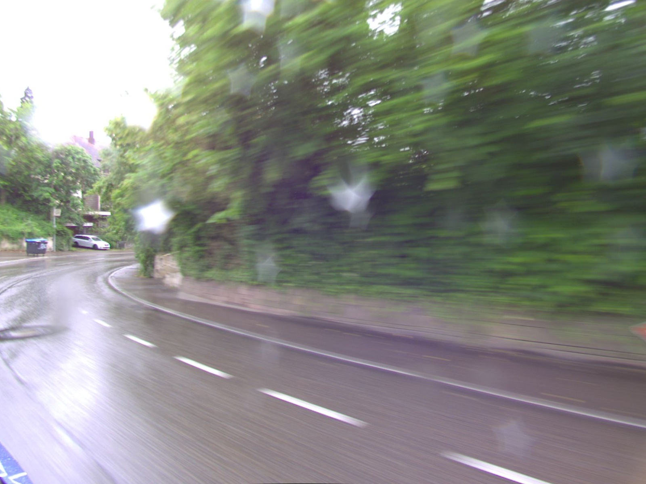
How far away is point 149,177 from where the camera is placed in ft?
39.2

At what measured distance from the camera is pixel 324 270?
25.7ft

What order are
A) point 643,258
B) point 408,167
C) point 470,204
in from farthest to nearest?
point 408,167
point 470,204
point 643,258

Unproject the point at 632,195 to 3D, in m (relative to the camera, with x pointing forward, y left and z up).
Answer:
(4.52, -3.34, 0.49)

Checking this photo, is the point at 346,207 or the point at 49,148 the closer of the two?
the point at 346,207

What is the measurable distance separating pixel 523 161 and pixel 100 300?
1107 cm

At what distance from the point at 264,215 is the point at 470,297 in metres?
5.66

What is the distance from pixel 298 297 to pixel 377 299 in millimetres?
1931

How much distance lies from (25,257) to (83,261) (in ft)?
13.3

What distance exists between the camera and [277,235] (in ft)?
27.9

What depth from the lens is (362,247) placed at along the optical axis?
7060mm

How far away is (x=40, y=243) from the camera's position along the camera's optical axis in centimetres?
3194

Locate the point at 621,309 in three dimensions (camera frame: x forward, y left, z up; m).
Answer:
(4.87, -3.48, -0.76)

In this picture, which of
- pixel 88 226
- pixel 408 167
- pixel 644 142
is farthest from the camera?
pixel 88 226

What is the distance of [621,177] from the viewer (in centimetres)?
452

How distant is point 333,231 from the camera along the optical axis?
750 centimetres

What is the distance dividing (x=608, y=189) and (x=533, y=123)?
1115mm

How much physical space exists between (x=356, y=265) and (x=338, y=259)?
18.0 inches

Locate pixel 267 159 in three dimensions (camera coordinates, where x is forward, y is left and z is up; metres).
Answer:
(7.40, 1.04, 1.47)

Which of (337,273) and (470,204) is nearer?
(470,204)

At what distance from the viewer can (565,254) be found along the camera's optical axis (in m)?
5.08

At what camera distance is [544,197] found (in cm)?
527

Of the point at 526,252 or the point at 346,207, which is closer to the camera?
the point at 526,252
